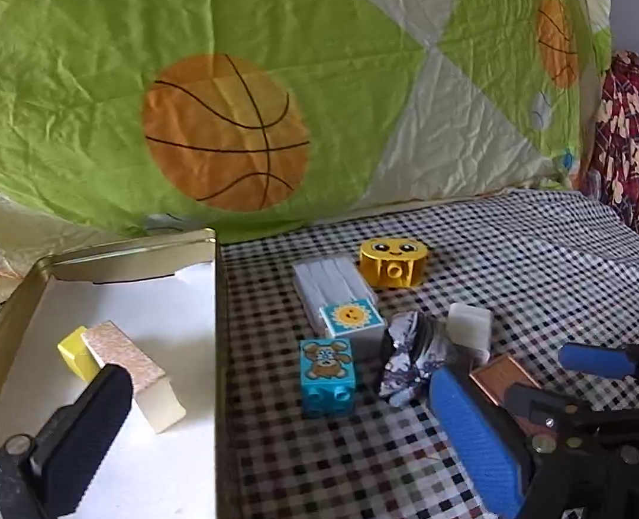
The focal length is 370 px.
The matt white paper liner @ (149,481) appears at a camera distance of 15.6cm.
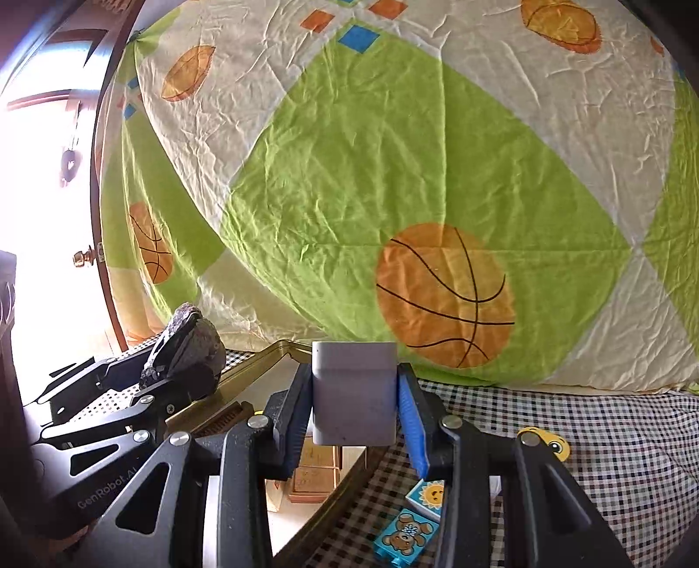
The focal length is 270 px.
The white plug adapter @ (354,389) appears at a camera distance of 10.6cm.
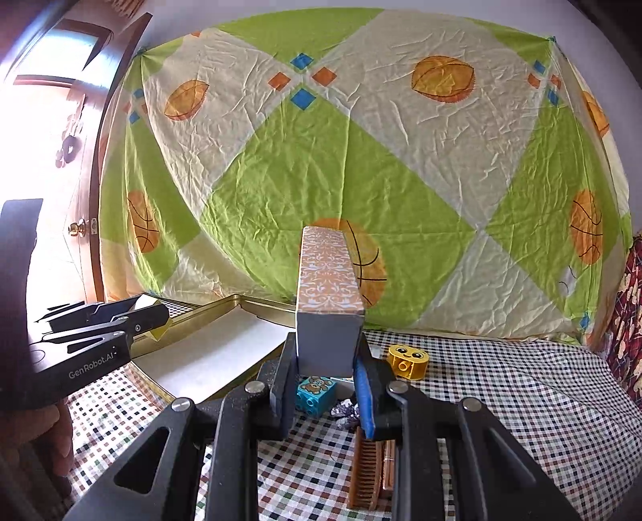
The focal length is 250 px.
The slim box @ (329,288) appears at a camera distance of 9.5cm.
